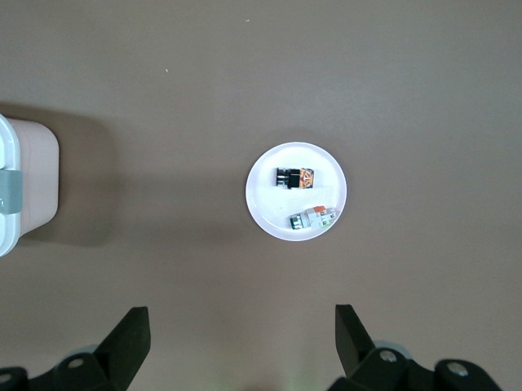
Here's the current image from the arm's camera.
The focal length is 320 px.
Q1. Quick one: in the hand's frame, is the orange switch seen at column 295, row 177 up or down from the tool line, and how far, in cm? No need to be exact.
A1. In the gripper frame, the vertical correction needed to align with the orange switch seen at column 295, row 177 is 5 cm up.

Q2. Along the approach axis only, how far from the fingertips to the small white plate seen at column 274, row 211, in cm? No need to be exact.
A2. The forward distance from the fingertips along the gripper's pointing direction to the small white plate seen at column 274, row 211 is 44 cm.

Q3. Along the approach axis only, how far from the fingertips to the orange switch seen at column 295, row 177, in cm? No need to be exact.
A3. The forward distance from the fingertips along the gripper's pointing direction to the orange switch seen at column 295, row 177 is 41 cm.

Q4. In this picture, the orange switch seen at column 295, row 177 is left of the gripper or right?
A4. To grasp the orange switch seen at column 295, row 177, the jaws have to slide right.

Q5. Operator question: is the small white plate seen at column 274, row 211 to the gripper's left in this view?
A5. no

